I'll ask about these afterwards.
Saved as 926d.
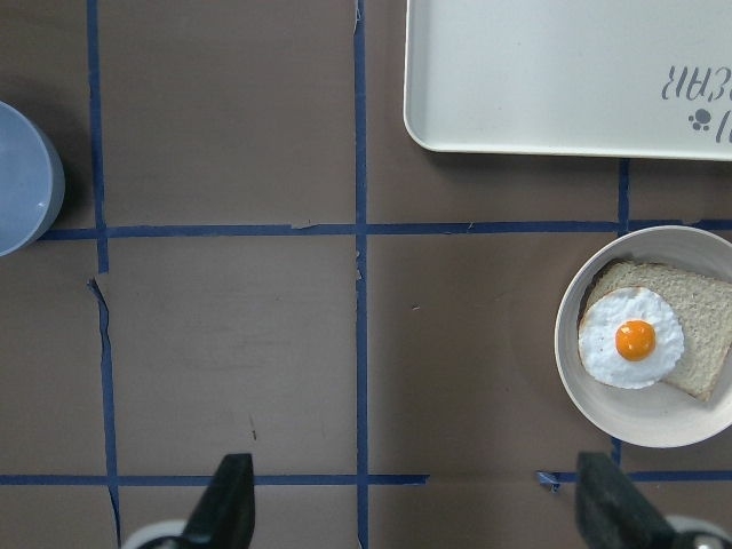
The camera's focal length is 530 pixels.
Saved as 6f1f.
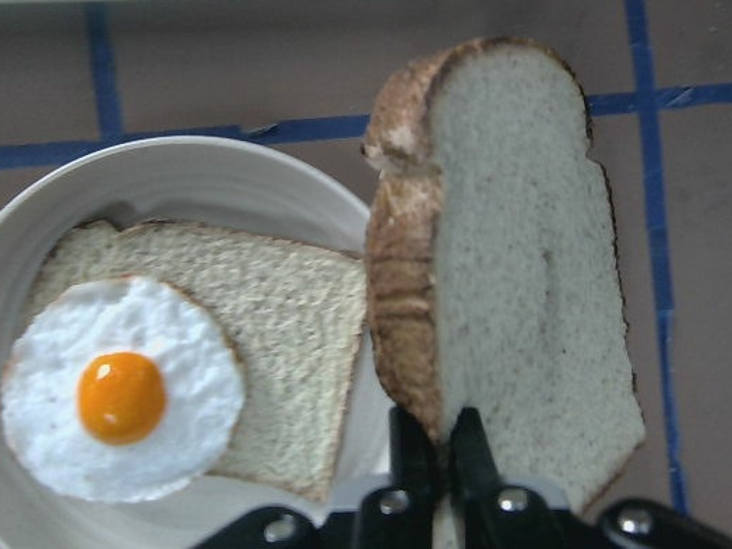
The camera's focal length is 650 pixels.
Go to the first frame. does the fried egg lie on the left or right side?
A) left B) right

B)

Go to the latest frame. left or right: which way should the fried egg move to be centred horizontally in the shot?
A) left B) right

B)

